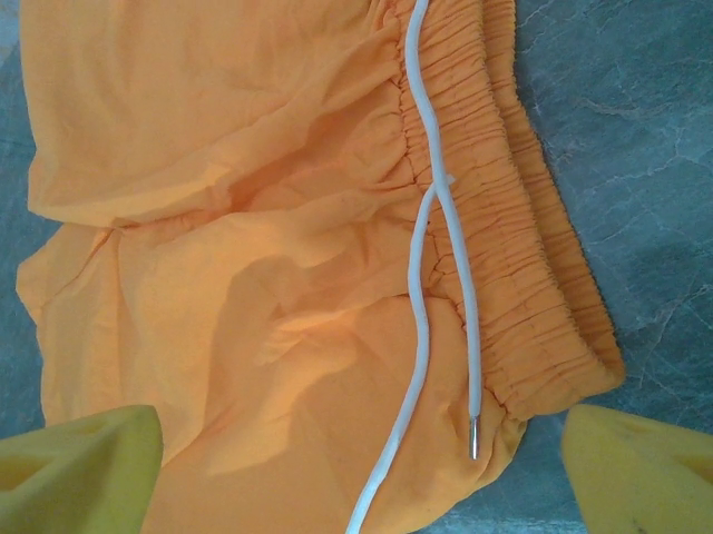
1. Suppose the orange cloth at [231, 164] gets bumped rightward in the photo. Does that move it toward the centre?
(A) no
(B) yes
B
2. If a hand at the photo's centre retreats from the orange cloth at [231, 164], does it go left or right?
(A) left
(B) right
B
